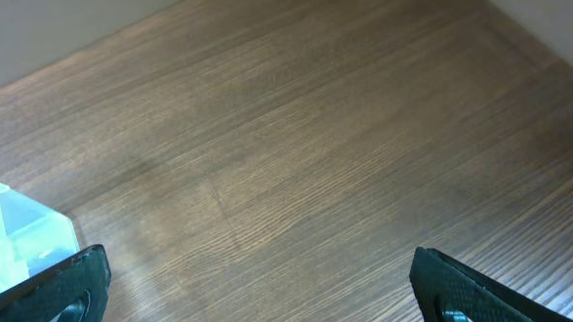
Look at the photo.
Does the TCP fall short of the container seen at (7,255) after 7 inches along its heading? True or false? false
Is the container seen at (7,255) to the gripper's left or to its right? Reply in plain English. Left, no doubt.
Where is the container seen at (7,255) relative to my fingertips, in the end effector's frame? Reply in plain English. Shift 7.4 inches to the left, 3.8 inches down and 3.9 inches forward.
